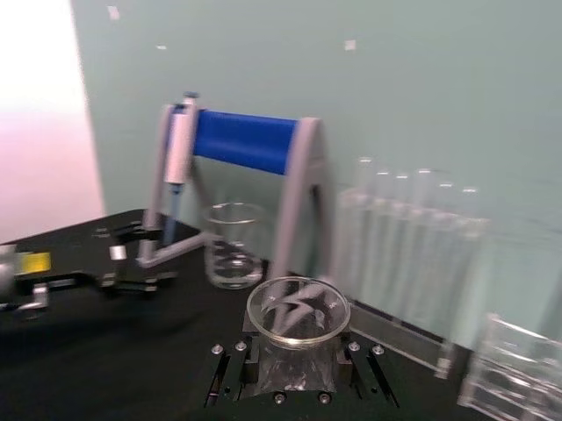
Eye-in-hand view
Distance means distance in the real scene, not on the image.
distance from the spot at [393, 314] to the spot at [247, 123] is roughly 13 in
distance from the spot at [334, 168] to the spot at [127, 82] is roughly 23 in
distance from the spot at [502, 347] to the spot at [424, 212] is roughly 7 in
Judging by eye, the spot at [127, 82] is 32 in from the camera.
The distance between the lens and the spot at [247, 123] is 18 in.
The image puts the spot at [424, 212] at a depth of 15 in.
